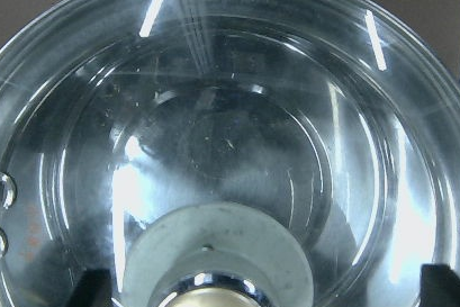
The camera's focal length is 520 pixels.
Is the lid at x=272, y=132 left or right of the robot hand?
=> right
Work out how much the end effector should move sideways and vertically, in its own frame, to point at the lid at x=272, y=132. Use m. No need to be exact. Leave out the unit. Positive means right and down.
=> (0.01, -0.03)
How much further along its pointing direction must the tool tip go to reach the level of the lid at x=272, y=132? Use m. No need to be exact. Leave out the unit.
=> 0.10
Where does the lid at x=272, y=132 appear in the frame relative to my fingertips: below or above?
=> above
